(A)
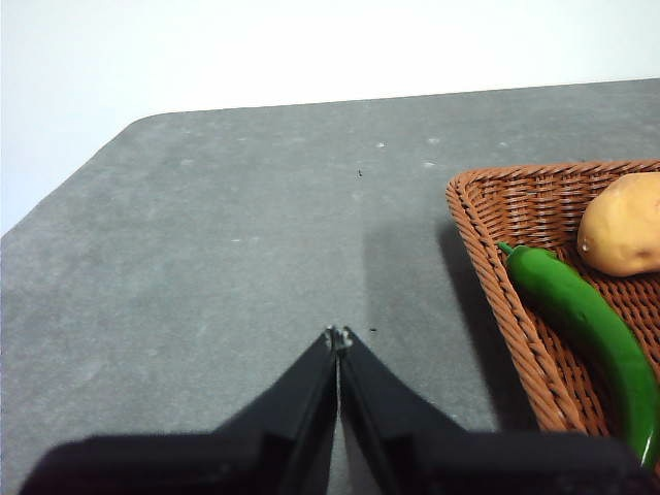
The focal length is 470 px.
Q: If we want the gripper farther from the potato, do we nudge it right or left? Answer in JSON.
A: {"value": "left"}
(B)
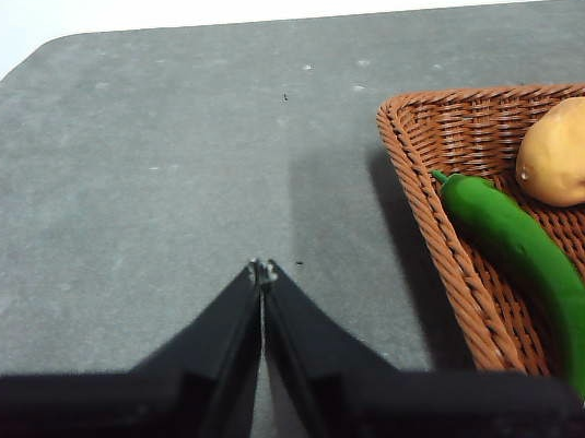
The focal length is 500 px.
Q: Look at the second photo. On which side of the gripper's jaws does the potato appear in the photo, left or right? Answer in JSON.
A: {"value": "right"}
